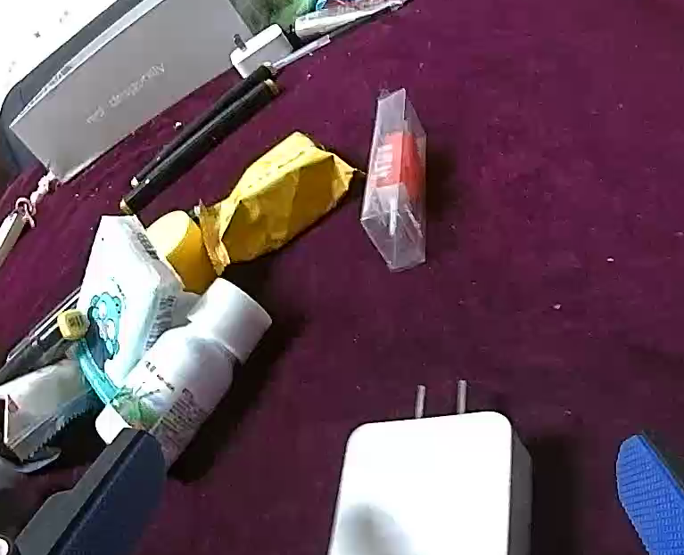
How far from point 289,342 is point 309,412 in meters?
0.037

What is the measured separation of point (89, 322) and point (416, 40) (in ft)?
0.875

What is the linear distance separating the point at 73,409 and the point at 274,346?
104 mm

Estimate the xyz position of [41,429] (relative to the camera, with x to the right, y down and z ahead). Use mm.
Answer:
(-137, 68, 216)

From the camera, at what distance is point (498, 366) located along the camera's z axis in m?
0.163

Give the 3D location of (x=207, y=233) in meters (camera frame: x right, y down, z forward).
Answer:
(-0.069, -0.022, 0.277)

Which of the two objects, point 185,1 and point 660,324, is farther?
point 185,1

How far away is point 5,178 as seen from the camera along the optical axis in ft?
5.541

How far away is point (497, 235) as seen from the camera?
0.197 m

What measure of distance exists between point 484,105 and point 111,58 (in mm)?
393

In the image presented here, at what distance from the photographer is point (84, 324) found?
0.234m

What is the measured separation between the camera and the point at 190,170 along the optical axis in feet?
1.286

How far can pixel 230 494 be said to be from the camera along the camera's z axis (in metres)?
0.184

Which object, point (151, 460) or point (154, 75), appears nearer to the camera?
point (151, 460)

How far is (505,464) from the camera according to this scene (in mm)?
118

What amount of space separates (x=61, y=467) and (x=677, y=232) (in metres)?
0.290

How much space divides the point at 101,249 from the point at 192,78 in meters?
0.333

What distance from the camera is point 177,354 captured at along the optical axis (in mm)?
200

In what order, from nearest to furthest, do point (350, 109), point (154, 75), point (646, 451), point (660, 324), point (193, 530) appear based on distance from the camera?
point (646, 451) < point (660, 324) < point (193, 530) < point (350, 109) < point (154, 75)

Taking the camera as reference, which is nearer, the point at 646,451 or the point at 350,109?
the point at 646,451

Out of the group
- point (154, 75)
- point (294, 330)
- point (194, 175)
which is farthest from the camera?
point (154, 75)

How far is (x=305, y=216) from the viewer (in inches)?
10.16

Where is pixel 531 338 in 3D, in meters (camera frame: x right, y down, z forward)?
(0.059, 0.019, 0.162)
